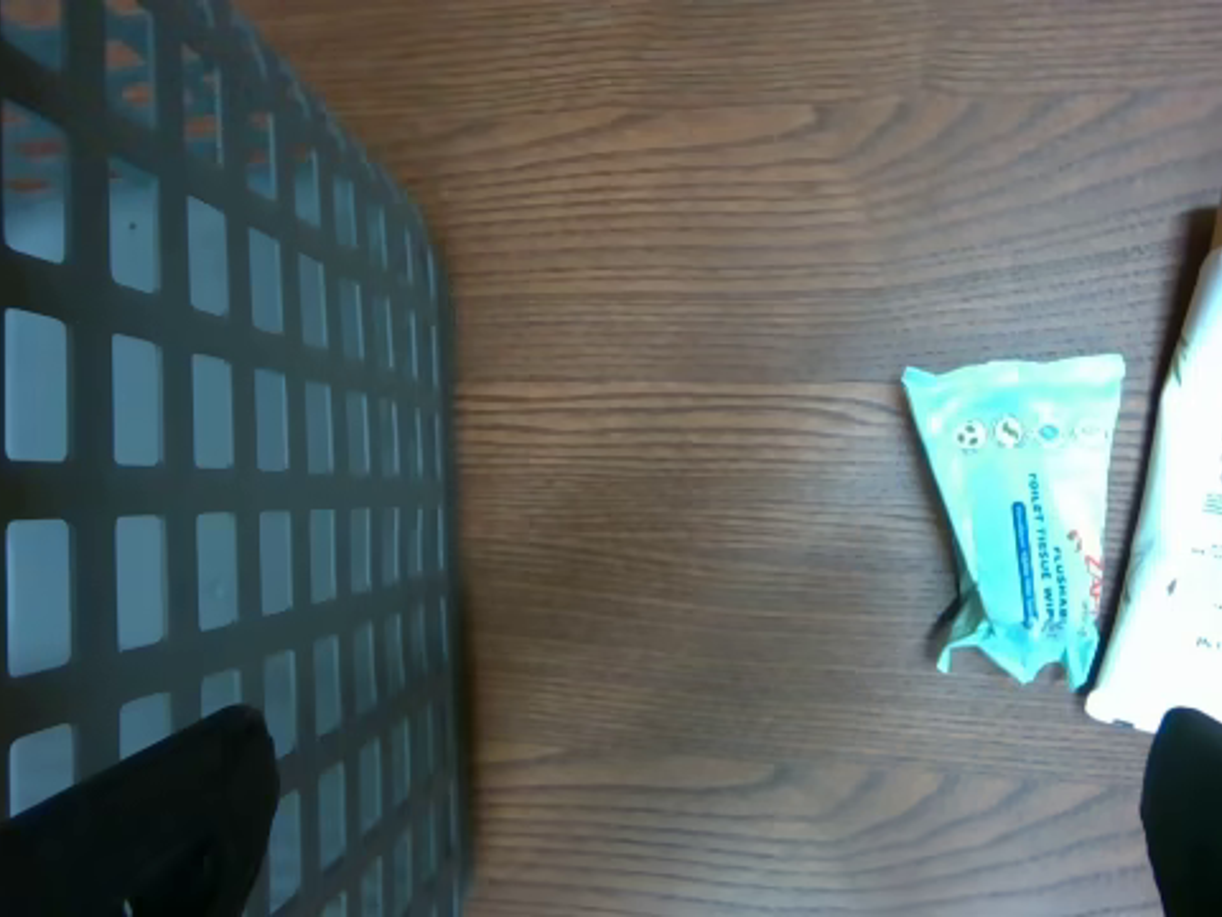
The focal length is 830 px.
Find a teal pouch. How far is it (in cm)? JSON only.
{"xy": [1011, 419], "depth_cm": 32.0}
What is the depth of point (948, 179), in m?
0.35
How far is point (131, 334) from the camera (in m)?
0.16
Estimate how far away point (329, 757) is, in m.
0.23
